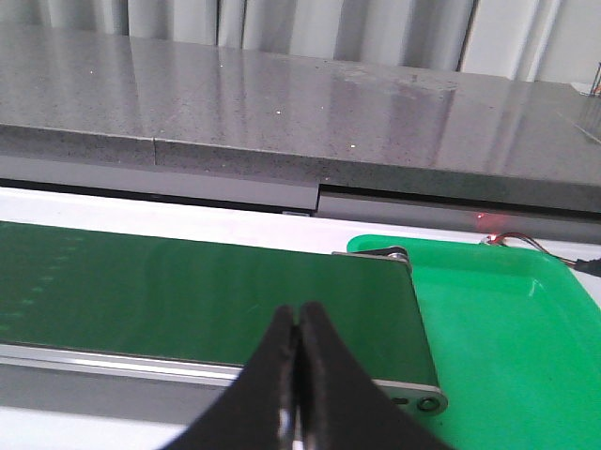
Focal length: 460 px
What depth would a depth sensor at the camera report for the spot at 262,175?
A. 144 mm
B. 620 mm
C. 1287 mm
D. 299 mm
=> B
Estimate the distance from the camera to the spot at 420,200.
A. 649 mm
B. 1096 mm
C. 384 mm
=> A
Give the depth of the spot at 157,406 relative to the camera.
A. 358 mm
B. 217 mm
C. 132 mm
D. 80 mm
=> A
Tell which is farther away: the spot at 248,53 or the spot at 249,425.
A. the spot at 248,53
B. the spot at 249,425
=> A
